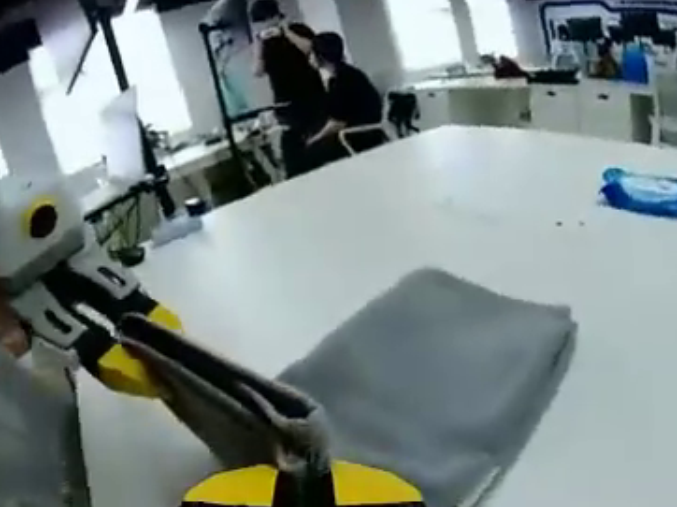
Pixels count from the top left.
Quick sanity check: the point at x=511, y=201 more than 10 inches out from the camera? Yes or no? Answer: Yes.
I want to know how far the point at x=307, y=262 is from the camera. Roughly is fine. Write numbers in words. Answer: Twenty inches.
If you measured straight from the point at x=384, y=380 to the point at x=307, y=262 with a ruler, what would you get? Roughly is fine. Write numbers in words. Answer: Ten inches.
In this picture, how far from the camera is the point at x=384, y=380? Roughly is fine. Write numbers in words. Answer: Twelve inches.
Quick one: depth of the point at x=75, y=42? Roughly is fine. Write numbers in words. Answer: Twenty-eight inches.
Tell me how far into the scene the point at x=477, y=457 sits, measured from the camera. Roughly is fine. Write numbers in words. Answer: Eight inches.
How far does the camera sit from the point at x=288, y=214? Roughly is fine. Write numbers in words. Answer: Twenty-nine inches.
